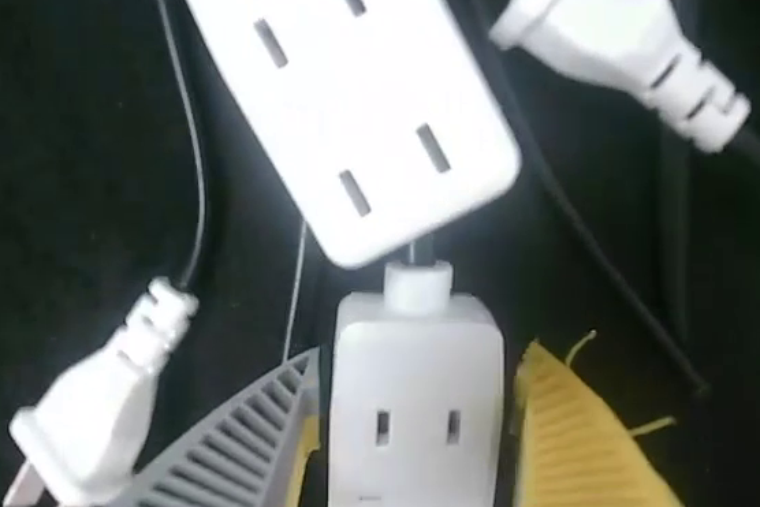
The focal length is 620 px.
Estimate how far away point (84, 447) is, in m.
0.096
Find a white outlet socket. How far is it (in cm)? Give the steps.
Location: (346, 63)
Opposite edges: (248, 123), (453, 19)
Size in pixels = √((453 − 248)² + (123 − 19)²) = 230 px
True size ≈ 2.6 cm
Distance from the camera = focal length × true size / size in pixels = 620 × 2.6 / 230 = 7.0 cm
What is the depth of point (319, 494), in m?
0.122
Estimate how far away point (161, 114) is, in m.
0.092
